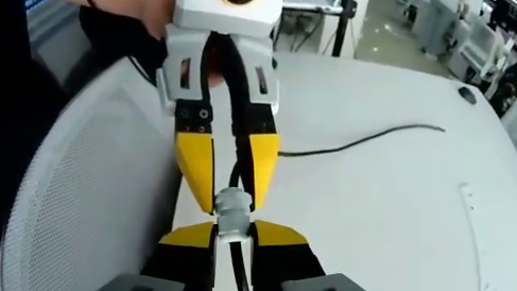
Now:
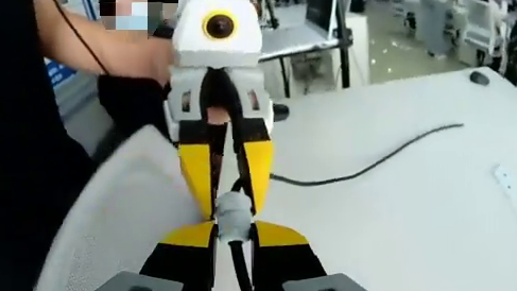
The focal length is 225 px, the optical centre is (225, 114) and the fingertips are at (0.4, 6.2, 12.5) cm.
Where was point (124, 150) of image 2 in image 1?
[100, 82]
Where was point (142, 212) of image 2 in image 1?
[114, 154]
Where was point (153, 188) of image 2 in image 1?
[127, 126]
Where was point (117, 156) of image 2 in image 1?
[91, 89]
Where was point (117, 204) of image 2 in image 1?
[88, 142]
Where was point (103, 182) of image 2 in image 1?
[74, 119]
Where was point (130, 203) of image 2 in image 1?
[101, 143]
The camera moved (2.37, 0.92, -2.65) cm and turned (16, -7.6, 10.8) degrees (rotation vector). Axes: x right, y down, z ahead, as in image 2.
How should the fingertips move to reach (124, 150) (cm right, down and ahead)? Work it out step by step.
Same point in image 1: (100, 82)
Lens distortion: too large to triangulate
Depth: about 32.4 cm
Right of the camera: about -15.8 cm
Down from the camera: about 5.6 cm
Offset = (right, down, depth) - fingertips = (-15.8, 5.6, 32.4) - (0.4, 6.2, 12.5) = (-16.2, -0.6, 19.9) cm
Would the fingertips close on that exact spot? no
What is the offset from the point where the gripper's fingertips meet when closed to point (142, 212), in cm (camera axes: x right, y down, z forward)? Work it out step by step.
Same point in image 1: (114, 154)
Lens distortion: too large to triangulate
Depth: about 30.3 cm
Right of the camera: about -12.6 cm
Down from the camera: about 15.0 cm
Offset = (right, down, depth) - fingertips = (-12.6, 15.0, 30.3) - (0.4, 6.2, 12.5) = (-13.0, 8.8, 17.8) cm
Would the fingertips close on that exact spot? no
